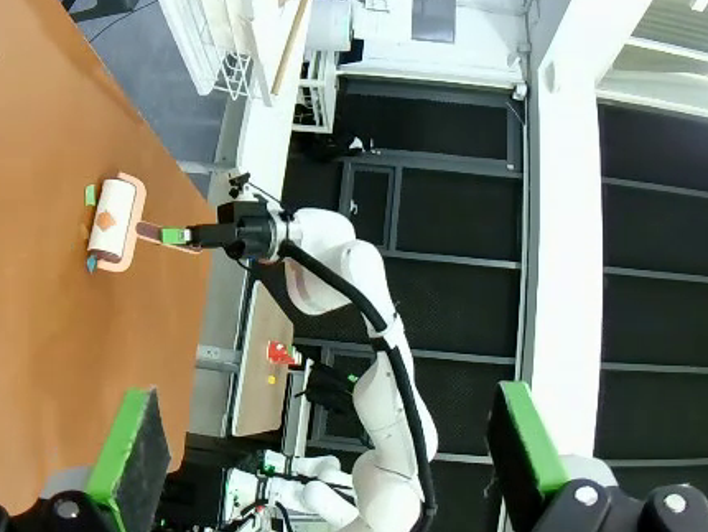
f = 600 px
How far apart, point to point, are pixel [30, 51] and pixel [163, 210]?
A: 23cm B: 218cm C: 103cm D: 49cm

D

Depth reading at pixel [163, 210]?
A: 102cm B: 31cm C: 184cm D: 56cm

A

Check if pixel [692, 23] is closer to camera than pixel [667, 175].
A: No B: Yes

B

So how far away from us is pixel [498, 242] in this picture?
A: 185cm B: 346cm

B

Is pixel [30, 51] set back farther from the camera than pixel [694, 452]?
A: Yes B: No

B

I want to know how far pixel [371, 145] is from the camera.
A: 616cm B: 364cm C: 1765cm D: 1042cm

B

